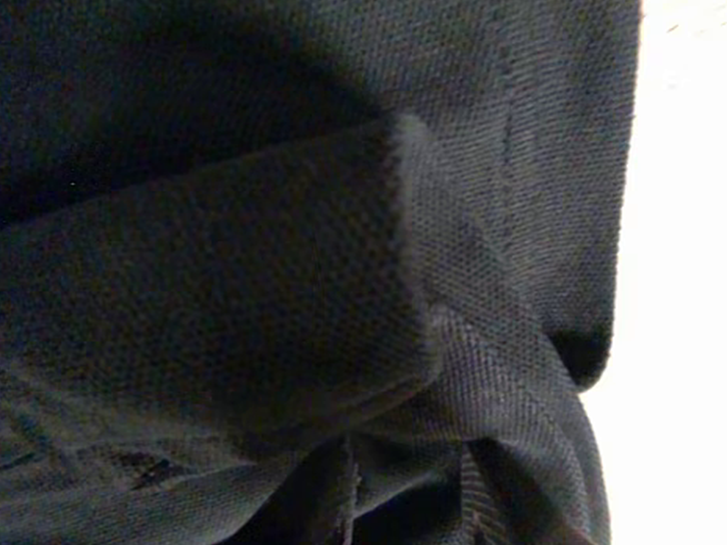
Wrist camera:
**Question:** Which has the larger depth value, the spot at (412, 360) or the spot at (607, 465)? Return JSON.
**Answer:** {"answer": "spot at (607, 465)"}

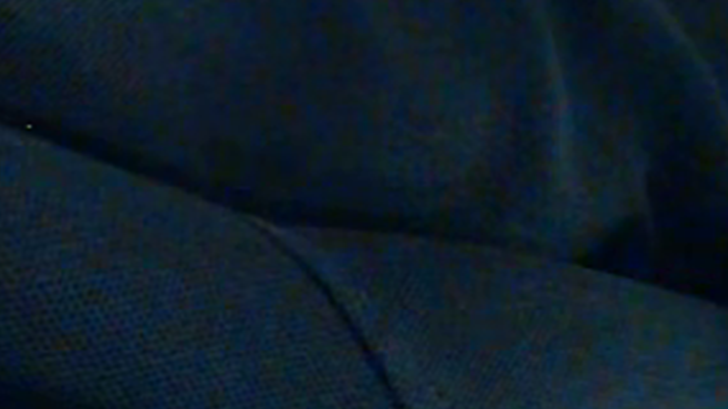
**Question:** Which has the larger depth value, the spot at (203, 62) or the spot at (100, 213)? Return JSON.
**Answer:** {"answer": "spot at (203, 62)"}

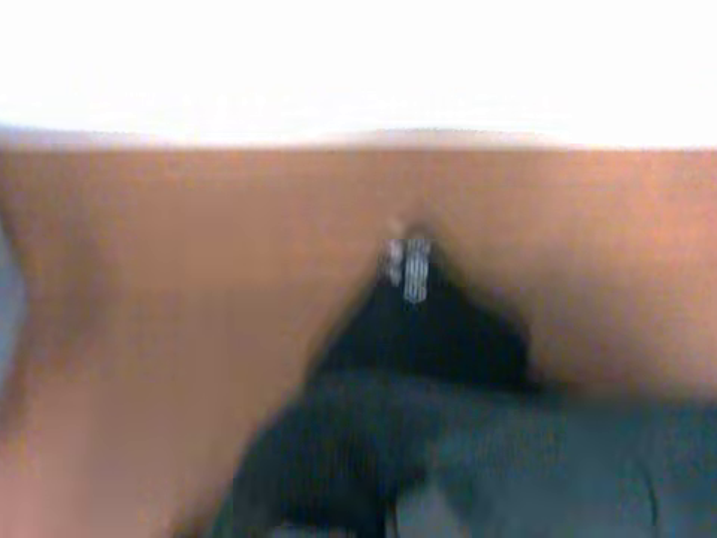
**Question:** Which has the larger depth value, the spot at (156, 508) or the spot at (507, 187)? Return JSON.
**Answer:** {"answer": "spot at (507, 187)"}

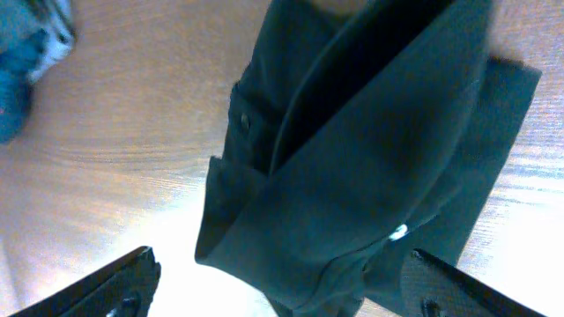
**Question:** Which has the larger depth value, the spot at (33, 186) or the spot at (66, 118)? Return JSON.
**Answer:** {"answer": "spot at (33, 186)"}

